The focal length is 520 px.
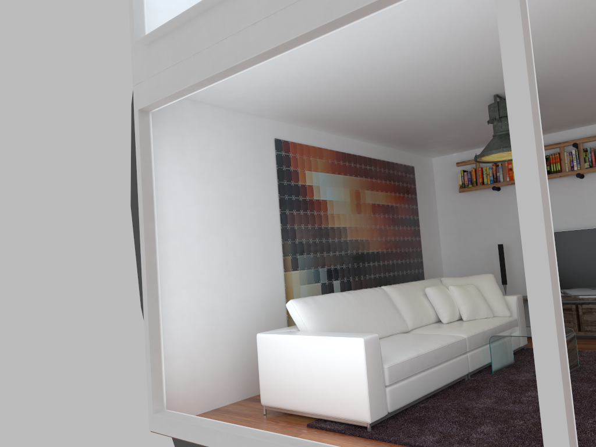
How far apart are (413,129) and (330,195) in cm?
123

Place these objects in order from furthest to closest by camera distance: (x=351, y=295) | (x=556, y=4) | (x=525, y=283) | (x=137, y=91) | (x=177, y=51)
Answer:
(x=525, y=283)
(x=351, y=295)
(x=137, y=91)
(x=177, y=51)
(x=556, y=4)

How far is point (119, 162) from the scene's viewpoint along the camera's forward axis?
5.50 m

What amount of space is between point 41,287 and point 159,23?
99.5 inches

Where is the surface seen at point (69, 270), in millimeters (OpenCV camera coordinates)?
(-2160, 443, 4880)

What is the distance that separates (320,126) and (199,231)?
1.89 m

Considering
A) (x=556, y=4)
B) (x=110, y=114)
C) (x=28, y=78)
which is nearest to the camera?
(x=556, y=4)

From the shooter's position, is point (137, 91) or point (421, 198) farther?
point (421, 198)

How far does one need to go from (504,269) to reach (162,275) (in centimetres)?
458

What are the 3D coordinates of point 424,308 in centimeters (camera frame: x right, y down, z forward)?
(123, 83, 505)

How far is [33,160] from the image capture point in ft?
15.6

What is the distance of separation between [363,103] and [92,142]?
9.00 feet

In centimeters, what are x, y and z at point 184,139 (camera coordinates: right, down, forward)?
(-92, -67, 416)

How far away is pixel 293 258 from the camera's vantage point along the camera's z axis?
4.98 metres

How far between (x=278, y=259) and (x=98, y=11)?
120 inches

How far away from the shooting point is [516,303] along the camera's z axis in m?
5.43

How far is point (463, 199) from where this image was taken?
723 centimetres

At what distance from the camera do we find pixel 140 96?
12.4 ft

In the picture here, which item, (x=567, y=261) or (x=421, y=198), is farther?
(x=421, y=198)

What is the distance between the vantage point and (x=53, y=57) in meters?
4.86

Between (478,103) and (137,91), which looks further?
(478,103)

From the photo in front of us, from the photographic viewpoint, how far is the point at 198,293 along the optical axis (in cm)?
410

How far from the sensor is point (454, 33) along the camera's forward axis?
11.0 ft
